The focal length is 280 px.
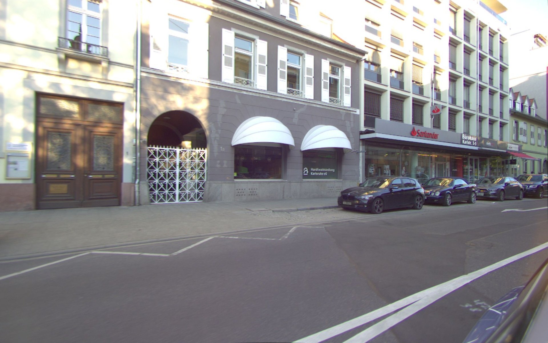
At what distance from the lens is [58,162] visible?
9.52 metres

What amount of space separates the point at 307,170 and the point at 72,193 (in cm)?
1034

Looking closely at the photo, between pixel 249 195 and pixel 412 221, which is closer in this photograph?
pixel 412 221

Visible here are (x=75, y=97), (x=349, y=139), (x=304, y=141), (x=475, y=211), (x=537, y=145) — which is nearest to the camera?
(x=75, y=97)

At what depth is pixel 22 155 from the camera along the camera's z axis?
879cm

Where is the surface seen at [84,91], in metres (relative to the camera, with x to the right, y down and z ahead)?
(-6.36, -2.52, 9.66)

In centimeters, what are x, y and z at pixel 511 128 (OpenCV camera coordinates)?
(2563, -406, 3009)

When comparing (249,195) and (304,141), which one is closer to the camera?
(249,195)

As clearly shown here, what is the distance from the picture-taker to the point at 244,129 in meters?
12.3

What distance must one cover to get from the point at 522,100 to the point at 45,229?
45.9 metres

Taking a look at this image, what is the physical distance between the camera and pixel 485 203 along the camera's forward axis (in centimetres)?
1503

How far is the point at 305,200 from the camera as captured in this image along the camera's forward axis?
1333 centimetres

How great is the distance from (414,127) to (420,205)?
7802mm

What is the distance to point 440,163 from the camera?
24.4 m

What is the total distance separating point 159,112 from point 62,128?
320cm

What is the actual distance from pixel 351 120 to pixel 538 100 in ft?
121

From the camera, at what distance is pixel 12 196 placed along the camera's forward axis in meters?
8.64

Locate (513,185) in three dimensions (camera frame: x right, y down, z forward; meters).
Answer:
(14.78, 0.99, 17.19)

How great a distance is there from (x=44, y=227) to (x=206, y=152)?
6357 mm

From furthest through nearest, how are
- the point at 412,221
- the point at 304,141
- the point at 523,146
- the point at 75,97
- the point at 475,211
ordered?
the point at 523,146
the point at 304,141
the point at 475,211
the point at 75,97
the point at 412,221

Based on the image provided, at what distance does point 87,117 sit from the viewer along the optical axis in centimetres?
995

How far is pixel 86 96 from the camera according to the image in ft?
31.9

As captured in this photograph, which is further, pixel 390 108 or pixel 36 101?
pixel 390 108
